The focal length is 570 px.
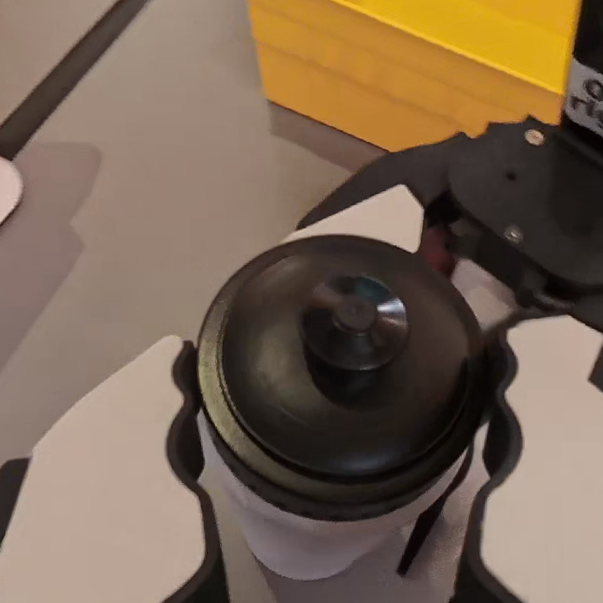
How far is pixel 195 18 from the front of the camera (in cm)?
48.9

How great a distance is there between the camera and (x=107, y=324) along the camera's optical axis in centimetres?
35.5

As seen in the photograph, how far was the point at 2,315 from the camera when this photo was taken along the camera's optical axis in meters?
0.356

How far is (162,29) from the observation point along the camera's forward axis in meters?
0.481

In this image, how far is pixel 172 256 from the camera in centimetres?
38.0

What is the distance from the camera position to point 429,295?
0.128 metres

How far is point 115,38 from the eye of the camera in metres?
0.474

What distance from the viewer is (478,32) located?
0.491 meters

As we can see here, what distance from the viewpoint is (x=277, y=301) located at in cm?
12.4

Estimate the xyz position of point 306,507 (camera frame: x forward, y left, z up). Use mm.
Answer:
(113, -1, -43)
